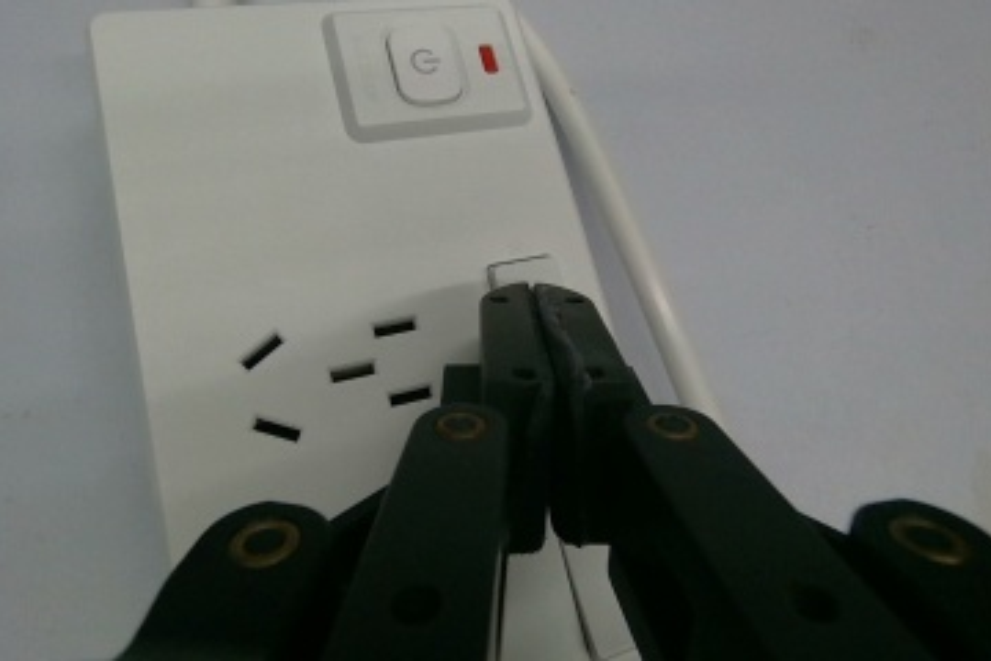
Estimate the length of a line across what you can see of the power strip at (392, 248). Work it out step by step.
Physical size ≈ 8.4 cm
Endpoints: (131, 288), (577, 220)
Size in the image = √((577 − 131)² + (288 − 220)²) = 451 px
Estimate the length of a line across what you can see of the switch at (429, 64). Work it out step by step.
Physical size ≈ 1.3 cm
Endpoints: (394, 70), (457, 60)
Size in the image = √((457 − 394)² + (70 − 60)²) = 64 px
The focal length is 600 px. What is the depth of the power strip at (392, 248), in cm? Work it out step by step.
Depth = focal length × physical size / size in the image = 600 × 8.4 / 451 = 11.2 cm
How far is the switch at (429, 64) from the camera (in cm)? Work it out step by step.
Depth = focal length × physical size / size in the image = 600 × 1.3 / 64 = 12.2 cm
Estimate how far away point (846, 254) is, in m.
0.169
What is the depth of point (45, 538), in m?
0.111
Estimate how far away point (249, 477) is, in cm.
9.8
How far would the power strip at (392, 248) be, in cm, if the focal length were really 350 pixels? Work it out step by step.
Depth = focal length × physical size / size in the image = 350 × 8.4 / 451 = 6.5 cm
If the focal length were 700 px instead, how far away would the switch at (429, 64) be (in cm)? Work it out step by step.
Depth = focal length × physical size / size in the image = 700 × 1.3 / 64 = 14.2 cm
